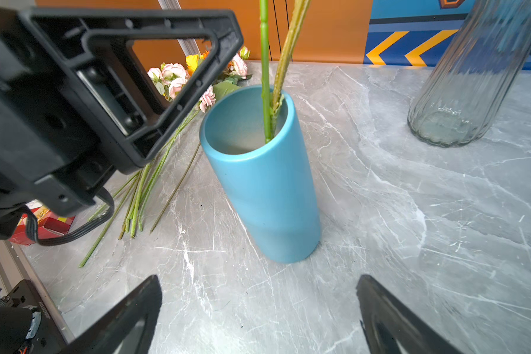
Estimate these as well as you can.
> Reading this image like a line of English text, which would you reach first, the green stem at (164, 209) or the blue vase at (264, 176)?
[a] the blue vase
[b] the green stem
[b]
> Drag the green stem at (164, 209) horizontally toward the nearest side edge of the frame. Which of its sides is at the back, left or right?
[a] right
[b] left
[a]
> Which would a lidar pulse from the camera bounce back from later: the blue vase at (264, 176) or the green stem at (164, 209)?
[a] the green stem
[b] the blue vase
[a]
